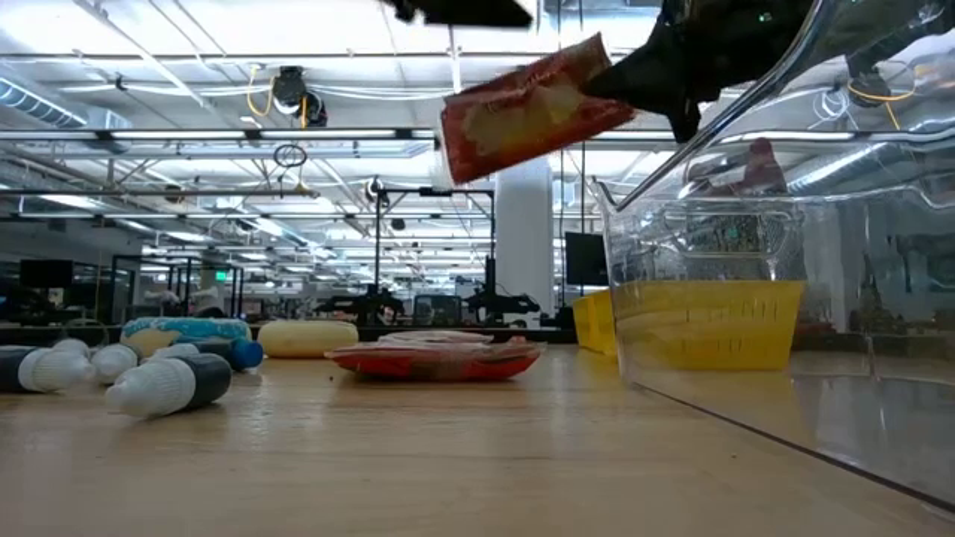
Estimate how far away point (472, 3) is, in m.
0.341
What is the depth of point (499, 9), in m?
0.348
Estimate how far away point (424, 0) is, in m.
0.290
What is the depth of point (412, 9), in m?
0.294
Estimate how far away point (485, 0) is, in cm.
34.2
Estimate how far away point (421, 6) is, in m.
0.291
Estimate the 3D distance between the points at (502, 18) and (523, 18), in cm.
1.7
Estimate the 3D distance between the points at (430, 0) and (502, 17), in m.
0.080
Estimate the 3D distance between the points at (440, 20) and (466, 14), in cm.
2.0
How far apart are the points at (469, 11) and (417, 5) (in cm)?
6.3
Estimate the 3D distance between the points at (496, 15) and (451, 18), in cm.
3.5
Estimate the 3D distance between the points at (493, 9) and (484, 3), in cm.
0.8
